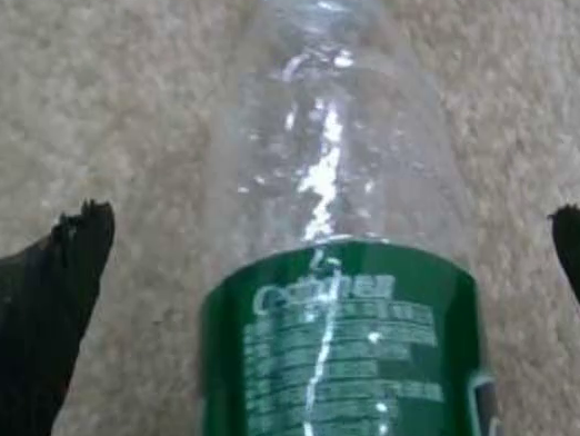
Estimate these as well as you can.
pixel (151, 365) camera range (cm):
13.1
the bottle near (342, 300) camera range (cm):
8.8
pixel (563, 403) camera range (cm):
14.4
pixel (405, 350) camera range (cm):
8.6
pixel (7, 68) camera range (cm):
15.0
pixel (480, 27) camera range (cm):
18.2
